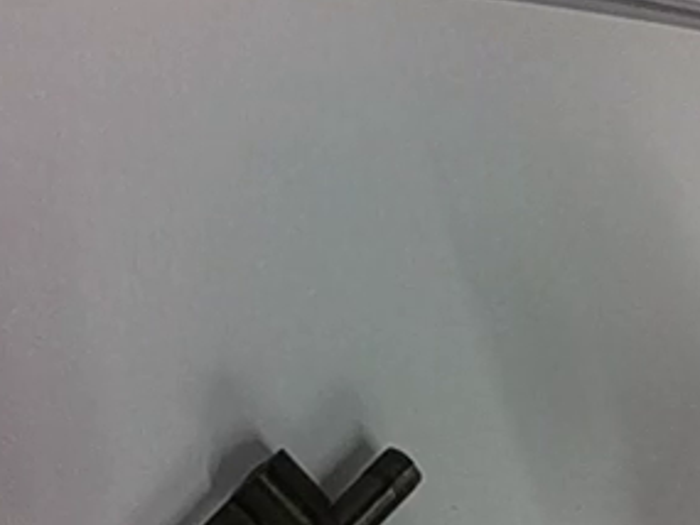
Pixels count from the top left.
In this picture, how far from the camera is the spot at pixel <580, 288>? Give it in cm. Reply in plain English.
The z-distance from the camera to the spot at pixel <580, 288> is 43.7 cm.
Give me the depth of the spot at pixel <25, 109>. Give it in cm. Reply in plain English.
Looking through the camera, the spot at pixel <25, 109> is about 36.5 cm away.
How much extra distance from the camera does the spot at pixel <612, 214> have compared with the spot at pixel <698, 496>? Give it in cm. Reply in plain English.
How much farther the spot at pixel <612, 214> is than the spot at pixel <698, 496> from the camera: 6.1 cm.
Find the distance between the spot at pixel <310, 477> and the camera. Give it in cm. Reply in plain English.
In this image, the depth of the spot at pixel <310, 477> is roughly 31.8 cm.
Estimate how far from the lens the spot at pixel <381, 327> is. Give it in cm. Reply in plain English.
The z-distance from the camera to the spot at pixel <381, 327> is 38.4 cm.
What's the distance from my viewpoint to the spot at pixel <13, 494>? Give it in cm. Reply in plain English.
From the lens, the spot at pixel <13, 494> is about 29.7 cm away.
